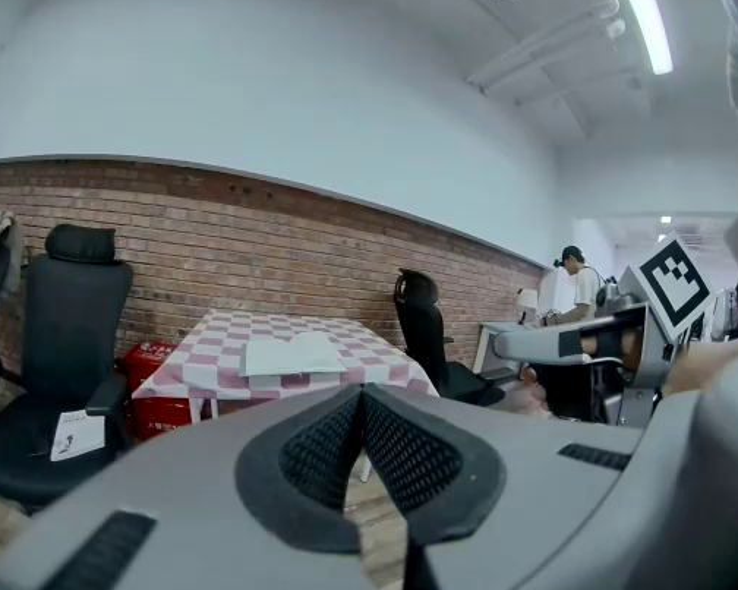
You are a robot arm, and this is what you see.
Work out how far the surface at (x=463, y=382) is from the camera's viewpoint.

~1211 mm

At what distance from the camera does the surface at (x=366, y=319) appear?

~1375 mm

How far does the surface at (x=226, y=180) lie from the point of view of this shot?

~896 mm

Is the camera closer to the surface at (x=205, y=297) than to the surface at (x=510, y=193)?

Yes

How far into the scene is the surface at (x=356, y=186), counting from the camera?

~1078 mm

the camera and the surface at (x=232, y=152) less than 300 mm apart?

No

